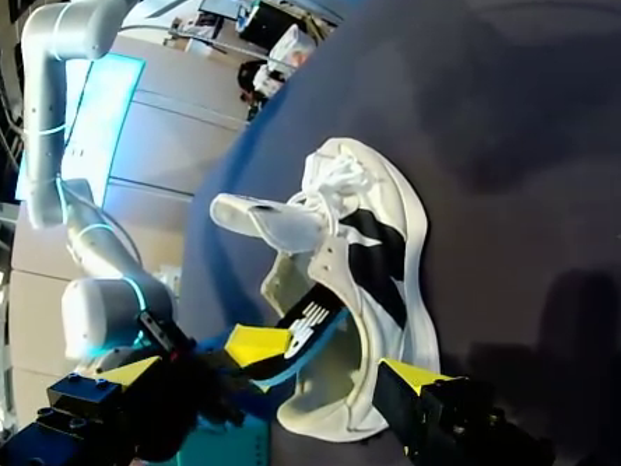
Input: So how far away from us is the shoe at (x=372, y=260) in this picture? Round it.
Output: About 0.21 m
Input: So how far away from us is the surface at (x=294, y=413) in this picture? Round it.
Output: About 0.17 m
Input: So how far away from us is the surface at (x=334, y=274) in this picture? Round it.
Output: About 0.19 m
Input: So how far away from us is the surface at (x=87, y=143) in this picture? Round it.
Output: About 1.38 m
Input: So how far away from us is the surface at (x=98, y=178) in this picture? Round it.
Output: About 1.47 m
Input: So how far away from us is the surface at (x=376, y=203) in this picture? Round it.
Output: About 0.24 m
